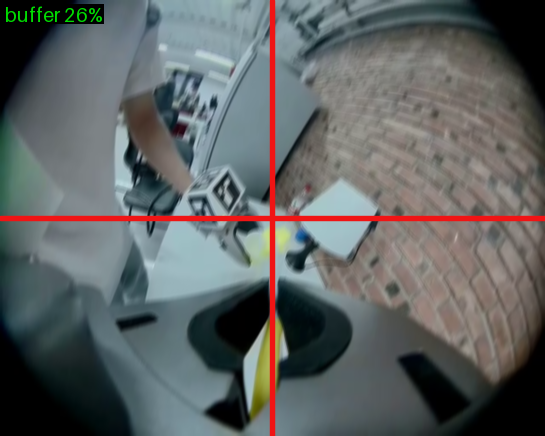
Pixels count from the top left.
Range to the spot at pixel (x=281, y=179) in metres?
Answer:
~1.019 m.
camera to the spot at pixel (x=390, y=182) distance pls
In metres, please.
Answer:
~0.363 m.
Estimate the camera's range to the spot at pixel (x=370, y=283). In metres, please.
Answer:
~0.358 m.
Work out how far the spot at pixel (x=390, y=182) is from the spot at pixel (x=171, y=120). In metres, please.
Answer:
~1.436 m.
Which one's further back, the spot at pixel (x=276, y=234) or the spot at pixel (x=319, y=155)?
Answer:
The spot at pixel (x=319, y=155).
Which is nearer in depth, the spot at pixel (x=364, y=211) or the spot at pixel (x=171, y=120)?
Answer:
The spot at pixel (x=364, y=211).
